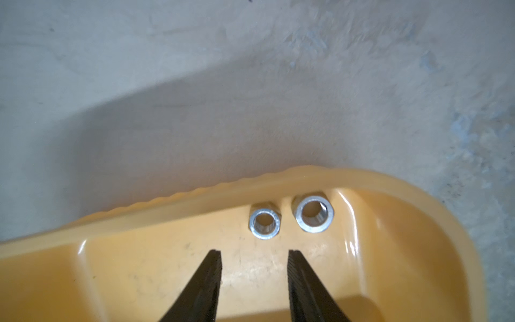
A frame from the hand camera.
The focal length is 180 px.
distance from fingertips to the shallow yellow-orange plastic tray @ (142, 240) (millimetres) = 100
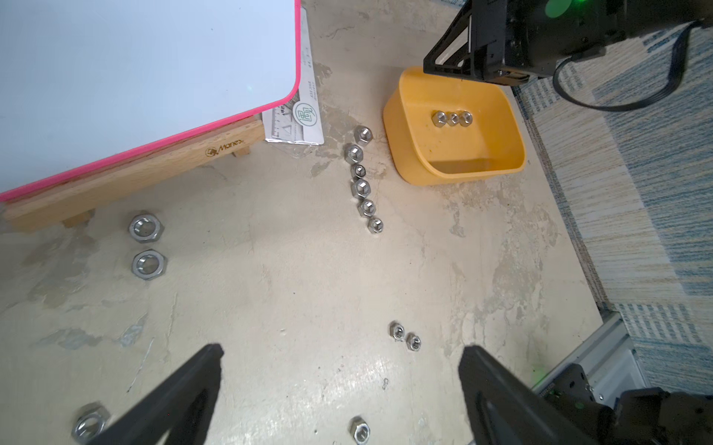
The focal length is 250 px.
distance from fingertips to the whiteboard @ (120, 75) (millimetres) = 219
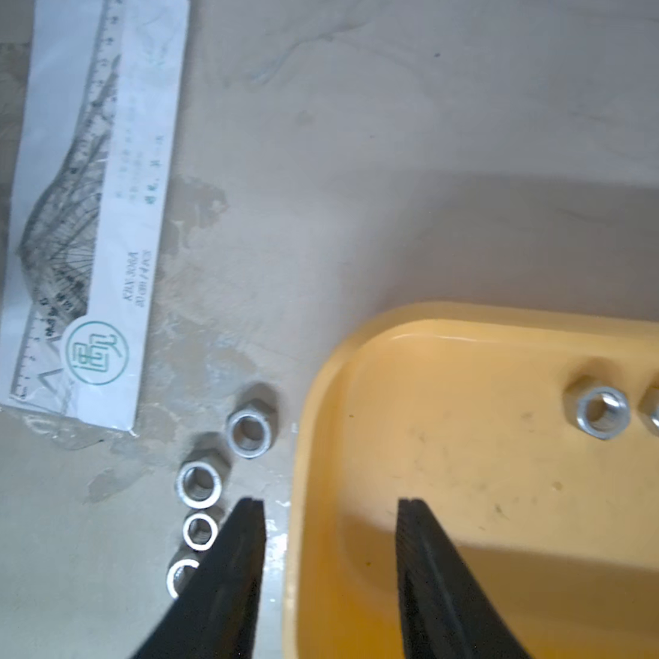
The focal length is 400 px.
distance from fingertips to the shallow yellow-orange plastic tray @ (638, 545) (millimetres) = 193
